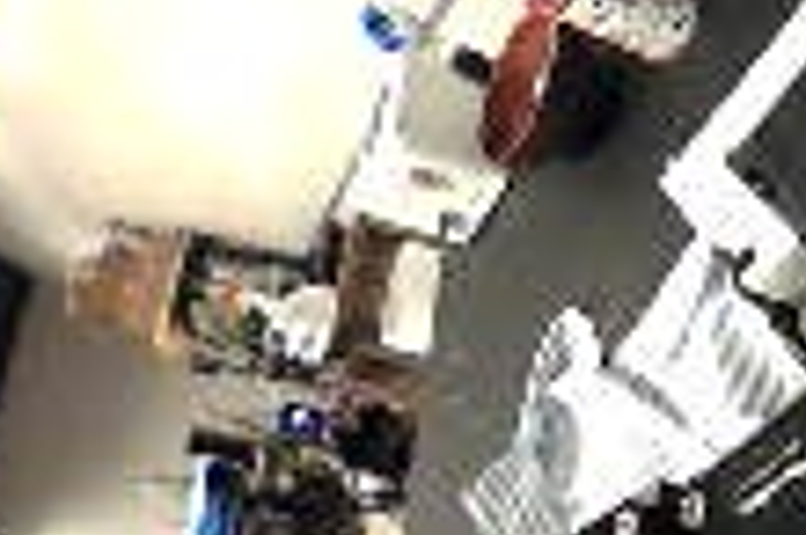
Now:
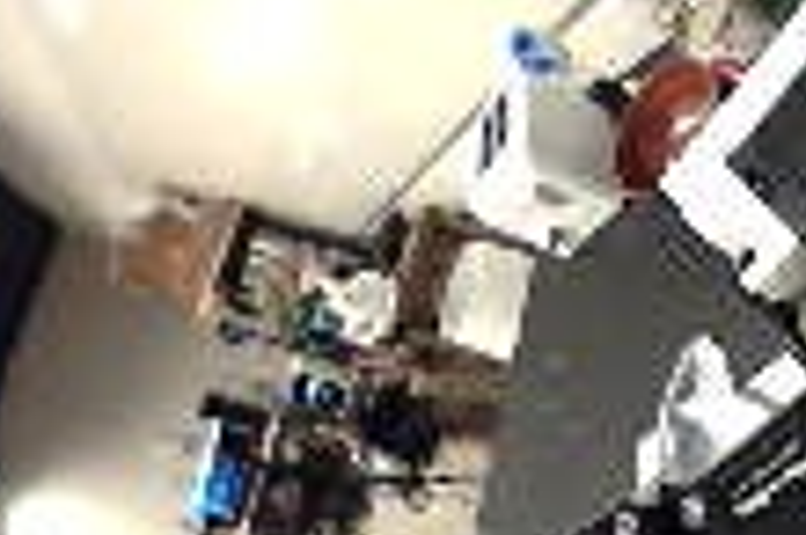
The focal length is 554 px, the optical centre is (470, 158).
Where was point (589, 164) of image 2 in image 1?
[462, 143]
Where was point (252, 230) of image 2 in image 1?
[201, 257]
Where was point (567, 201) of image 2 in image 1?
[443, 183]
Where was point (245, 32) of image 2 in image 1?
[149, 55]
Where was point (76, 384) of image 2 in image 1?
[61, 434]
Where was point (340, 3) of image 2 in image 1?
[228, 13]
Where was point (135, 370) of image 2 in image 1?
[116, 413]
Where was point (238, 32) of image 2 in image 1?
[142, 56]
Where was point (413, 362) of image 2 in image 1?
[366, 375]
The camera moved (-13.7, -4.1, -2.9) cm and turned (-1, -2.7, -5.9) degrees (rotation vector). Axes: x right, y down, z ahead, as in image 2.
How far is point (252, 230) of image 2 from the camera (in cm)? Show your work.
Same point in image 1: (201, 257)
Lens distortion: too large to triangulate
Depth by eye ≈ 249.2 cm
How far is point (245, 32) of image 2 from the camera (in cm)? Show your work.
Same point in image 1: (149, 55)
Lens distortion: too large to triangulate
Depth by eye ≈ 124.0 cm
